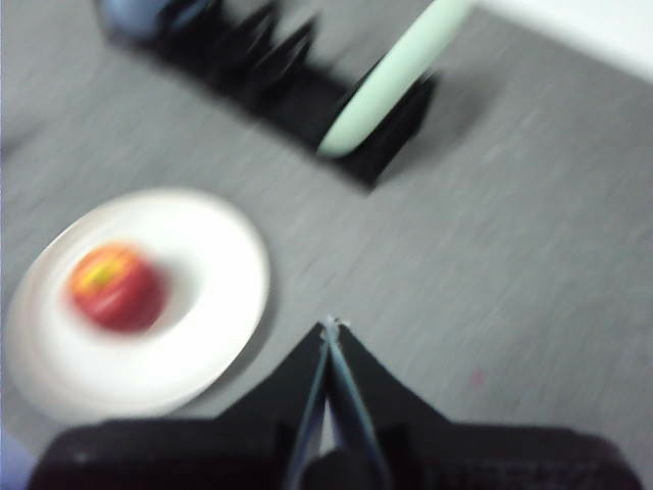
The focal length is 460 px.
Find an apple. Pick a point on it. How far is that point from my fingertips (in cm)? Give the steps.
Where the fingertips would meet: pixel (334, 332), depth ≈ 13.4 cm
Apple: pixel (116, 288), depth ≈ 34.8 cm
Forward = object depth - fingertip depth = 34.8 - 13.4 = 21.4 cm
Right of the fingertips ≈ -16.4 cm
Down from the fingertips ≈ 0.8 cm
Distance = sqrt(forward^2 + right^2 + down^2) = sqrt(21.4^2 + (-16.4)^2 + 0.8^2) = 27.0 cm
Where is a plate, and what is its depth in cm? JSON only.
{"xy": [87, 373], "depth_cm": 37.5}
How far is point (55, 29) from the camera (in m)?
0.598
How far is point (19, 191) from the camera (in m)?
0.464
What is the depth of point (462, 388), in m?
0.401
